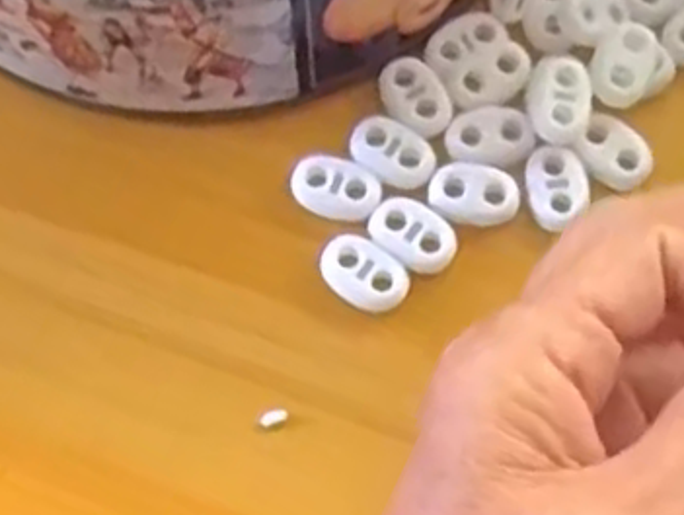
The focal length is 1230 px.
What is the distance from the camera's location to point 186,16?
27.8 centimetres

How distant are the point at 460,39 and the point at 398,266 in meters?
0.064

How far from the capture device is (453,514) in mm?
223

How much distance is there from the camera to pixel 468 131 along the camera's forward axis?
1.031 ft

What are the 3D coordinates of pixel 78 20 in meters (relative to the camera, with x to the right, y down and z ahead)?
(-0.060, -0.054, 0.283)

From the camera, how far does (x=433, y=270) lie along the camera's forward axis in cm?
30.3

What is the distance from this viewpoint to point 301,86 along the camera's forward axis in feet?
1.022

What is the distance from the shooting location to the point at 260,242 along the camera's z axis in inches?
12.29

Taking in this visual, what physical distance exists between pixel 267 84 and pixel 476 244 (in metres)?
0.066

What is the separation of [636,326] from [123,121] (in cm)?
14.5

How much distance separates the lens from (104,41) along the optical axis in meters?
0.289

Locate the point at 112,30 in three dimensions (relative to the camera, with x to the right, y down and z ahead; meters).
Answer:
(-0.053, -0.052, 0.284)

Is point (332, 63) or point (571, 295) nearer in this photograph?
point (571, 295)

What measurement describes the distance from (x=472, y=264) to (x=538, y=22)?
0.224 ft

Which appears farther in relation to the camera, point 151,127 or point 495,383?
point 151,127

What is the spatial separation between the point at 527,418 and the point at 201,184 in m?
0.123

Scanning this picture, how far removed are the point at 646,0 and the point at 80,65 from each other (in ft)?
0.481

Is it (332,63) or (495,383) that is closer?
(495,383)

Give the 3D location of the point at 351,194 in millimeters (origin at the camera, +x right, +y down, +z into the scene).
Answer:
(2, -16, 308)

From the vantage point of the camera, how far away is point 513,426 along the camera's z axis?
22.5 cm

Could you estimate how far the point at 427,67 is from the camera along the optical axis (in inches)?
12.62
